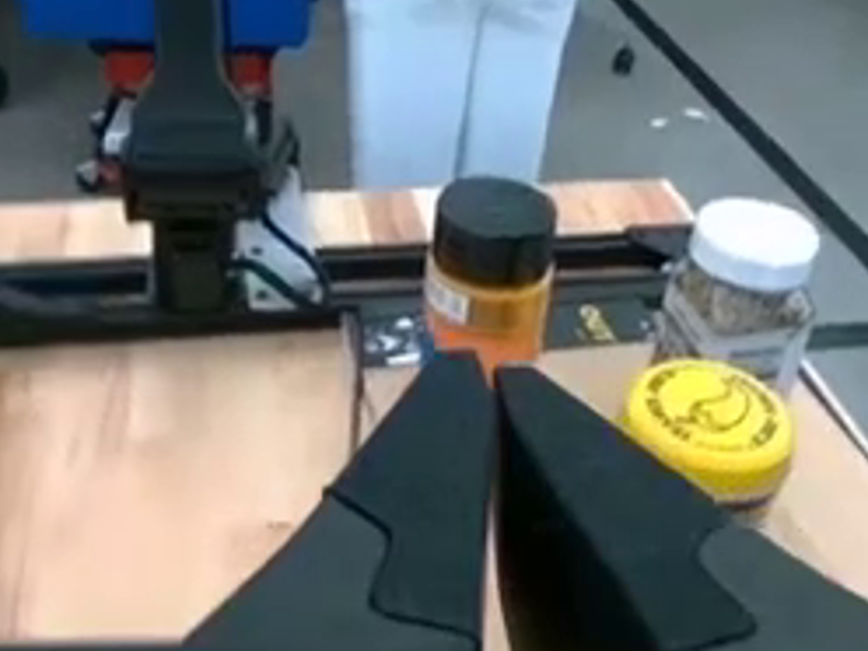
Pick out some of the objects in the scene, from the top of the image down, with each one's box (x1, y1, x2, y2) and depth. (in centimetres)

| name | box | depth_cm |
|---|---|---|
| orange bottle black cap | [430, 178, 556, 287] | 40.9 |
| clear jar white lid | [690, 200, 819, 294] | 40.9 |
| yellow lid jar | [620, 357, 794, 514] | 32.0 |

